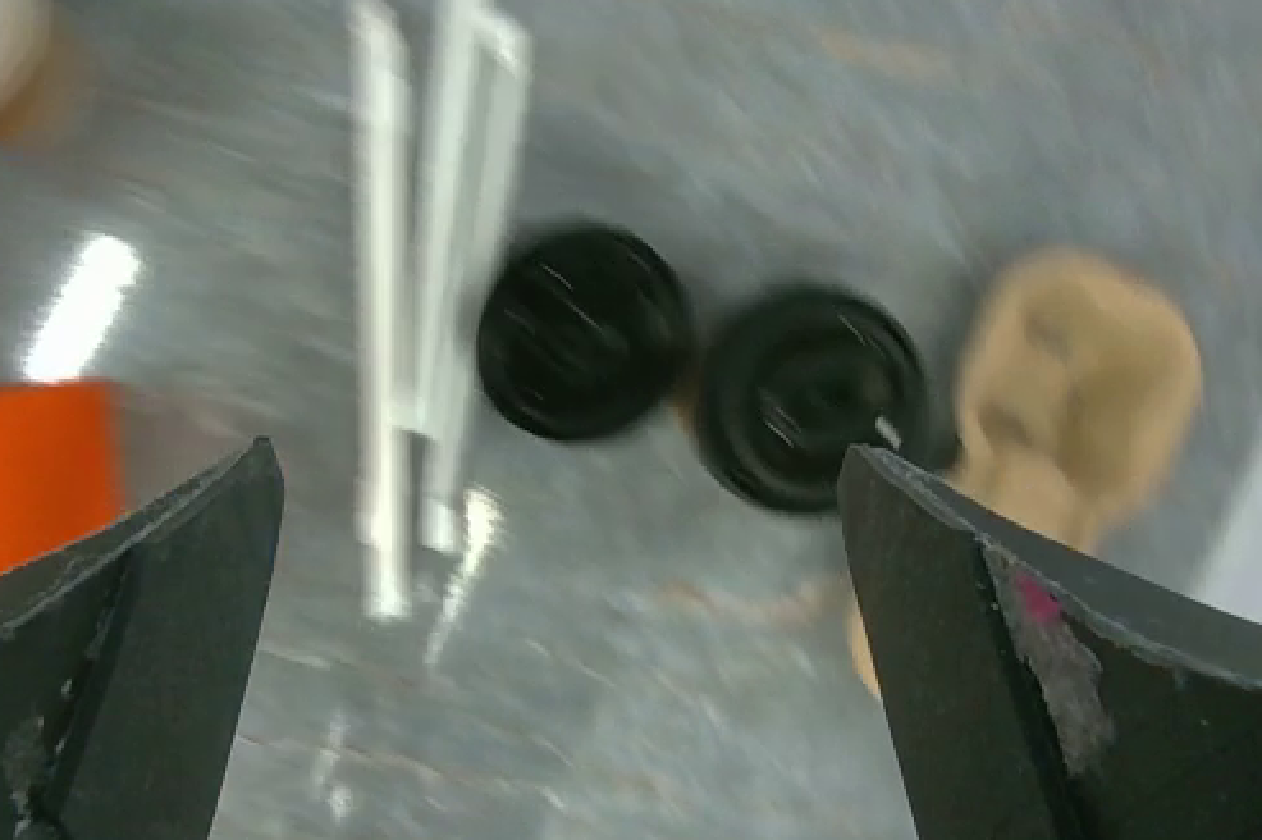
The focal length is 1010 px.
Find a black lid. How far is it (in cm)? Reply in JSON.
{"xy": [584, 323], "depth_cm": 41.7}
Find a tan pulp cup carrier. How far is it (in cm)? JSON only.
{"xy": [1078, 387], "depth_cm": 48.2}
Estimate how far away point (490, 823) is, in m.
0.444
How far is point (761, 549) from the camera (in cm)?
46.3
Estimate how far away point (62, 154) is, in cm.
42.7
